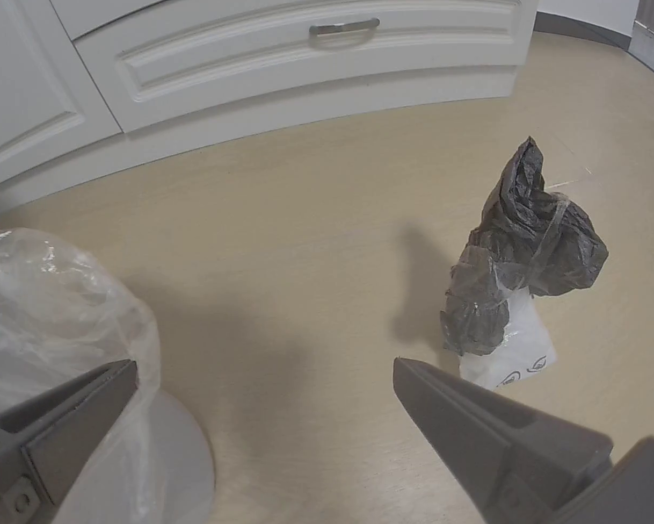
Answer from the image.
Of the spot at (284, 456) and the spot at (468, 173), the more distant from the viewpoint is the spot at (468, 173).
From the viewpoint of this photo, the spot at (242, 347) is 27.9 centimeters away.
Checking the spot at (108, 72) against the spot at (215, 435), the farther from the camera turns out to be the spot at (108, 72).
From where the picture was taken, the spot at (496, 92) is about 50.9 centimeters away.
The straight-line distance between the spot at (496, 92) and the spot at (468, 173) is 29.2 centimeters.
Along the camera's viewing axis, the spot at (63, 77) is 24.3 centimeters out.
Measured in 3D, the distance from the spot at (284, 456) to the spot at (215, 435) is 6.8 centimeters.
